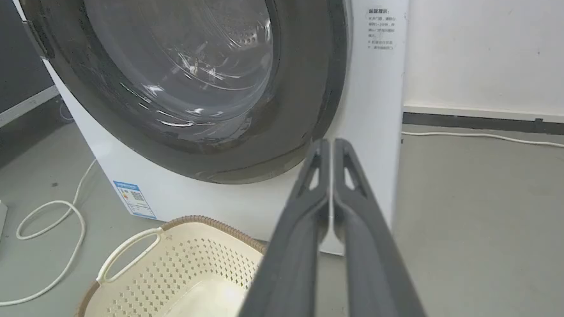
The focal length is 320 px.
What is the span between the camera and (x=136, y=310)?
0.58 m

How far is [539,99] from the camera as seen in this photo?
783 millimetres

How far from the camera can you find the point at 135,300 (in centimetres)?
58.1

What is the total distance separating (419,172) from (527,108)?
15.19 inches

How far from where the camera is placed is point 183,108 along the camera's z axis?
54.1cm

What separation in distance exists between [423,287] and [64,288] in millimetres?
725

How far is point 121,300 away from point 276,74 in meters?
0.45

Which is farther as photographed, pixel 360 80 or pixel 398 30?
pixel 360 80

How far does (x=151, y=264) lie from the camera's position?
1.946ft

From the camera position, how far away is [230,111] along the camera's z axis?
0.50 metres

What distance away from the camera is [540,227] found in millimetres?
616

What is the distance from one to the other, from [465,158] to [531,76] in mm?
288

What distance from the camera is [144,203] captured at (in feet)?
2.48

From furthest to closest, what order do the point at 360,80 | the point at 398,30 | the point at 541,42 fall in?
the point at 541,42
the point at 360,80
the point at 398,30

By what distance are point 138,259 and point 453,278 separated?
1.869 ft

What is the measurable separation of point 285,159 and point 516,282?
1.650ft

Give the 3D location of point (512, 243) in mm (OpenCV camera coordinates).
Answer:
(477, 181, 604)

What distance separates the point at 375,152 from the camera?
1.427 ft

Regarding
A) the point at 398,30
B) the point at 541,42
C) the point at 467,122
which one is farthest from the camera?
the point at 467,122

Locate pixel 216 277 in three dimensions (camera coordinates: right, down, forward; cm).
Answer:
(-12.6, 23.2, 65.6)

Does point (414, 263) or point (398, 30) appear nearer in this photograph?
point (398, 30)

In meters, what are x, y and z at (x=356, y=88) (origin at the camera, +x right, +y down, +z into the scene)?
(0.094, -0.089, 0.384)

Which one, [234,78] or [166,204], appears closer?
[234,78]
